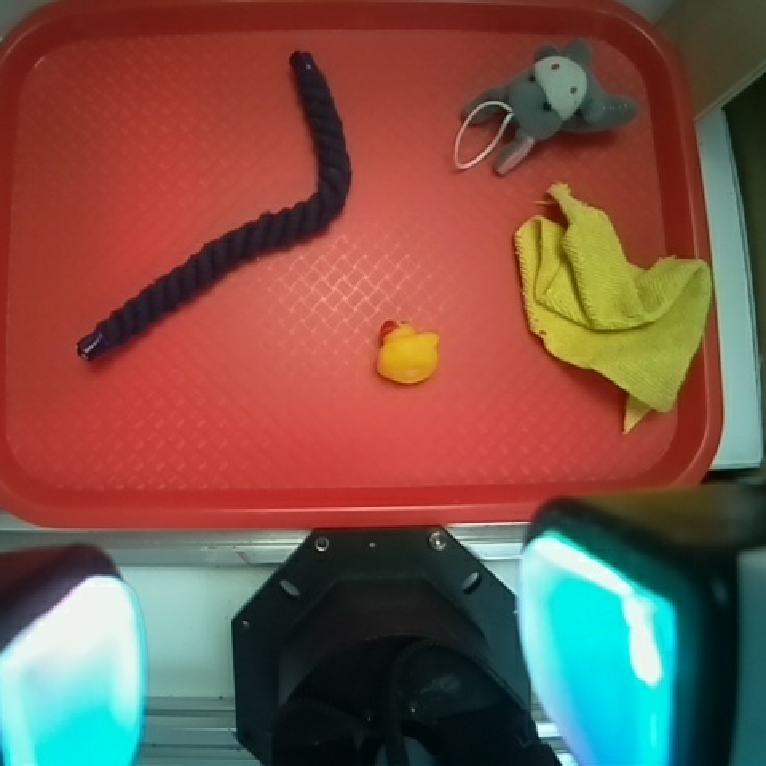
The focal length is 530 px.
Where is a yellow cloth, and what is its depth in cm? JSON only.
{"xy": [612, 318], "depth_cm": 27.5}
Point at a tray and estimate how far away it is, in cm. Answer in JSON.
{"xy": [141, 126], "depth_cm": 28.5}
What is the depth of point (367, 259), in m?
0.28
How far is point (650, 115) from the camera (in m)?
0.29
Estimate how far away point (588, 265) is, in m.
0.27
